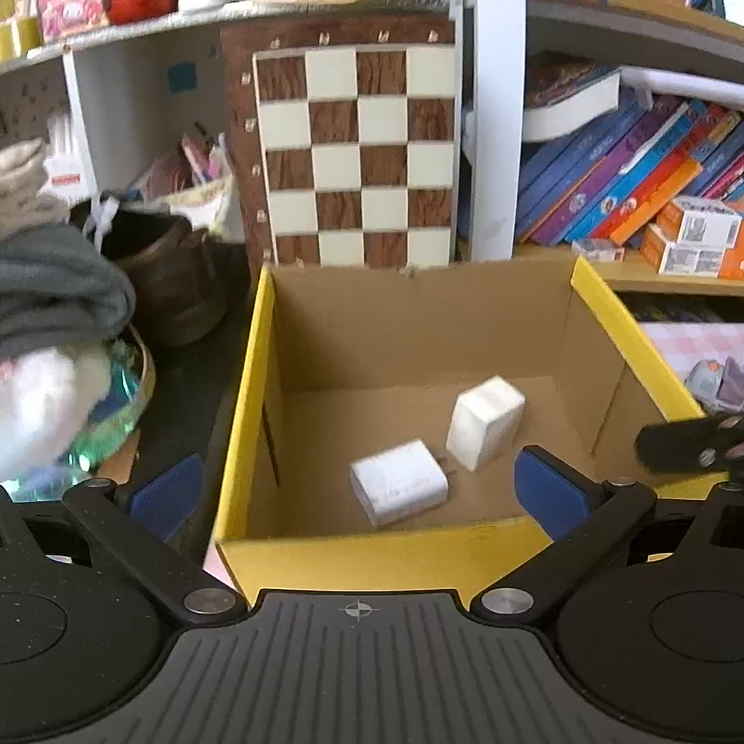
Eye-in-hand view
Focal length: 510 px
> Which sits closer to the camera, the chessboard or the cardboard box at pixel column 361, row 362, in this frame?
the chessboard
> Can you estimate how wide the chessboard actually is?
about 5.2 in
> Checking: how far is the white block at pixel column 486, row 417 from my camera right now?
about 12.4 in
